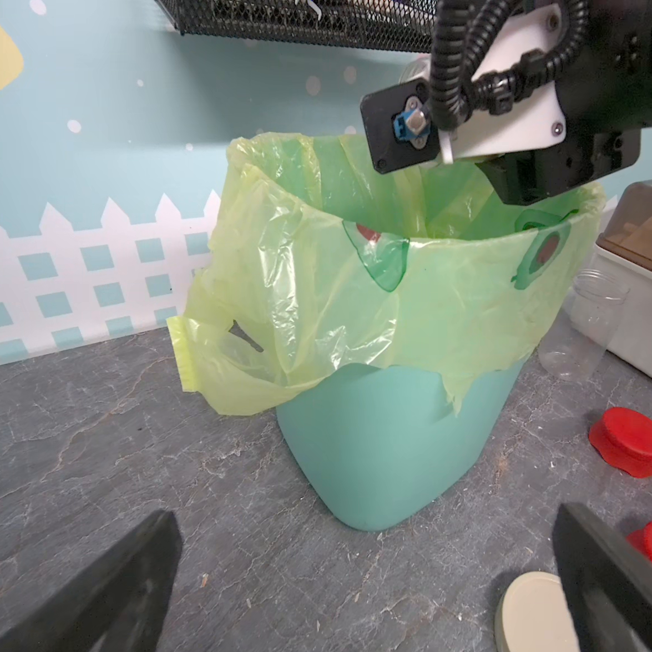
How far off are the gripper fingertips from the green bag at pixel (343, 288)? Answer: 3.7 in
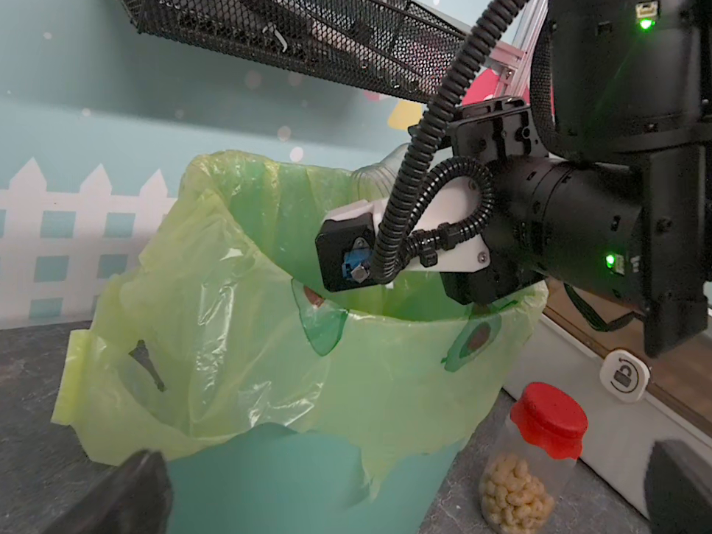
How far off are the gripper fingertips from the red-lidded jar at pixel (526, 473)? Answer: 17.0 in
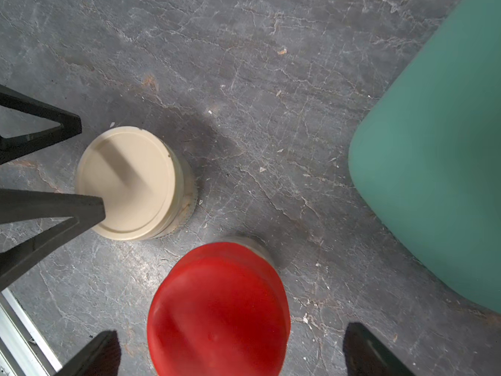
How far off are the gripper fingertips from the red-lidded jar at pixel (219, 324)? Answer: 0.7 in
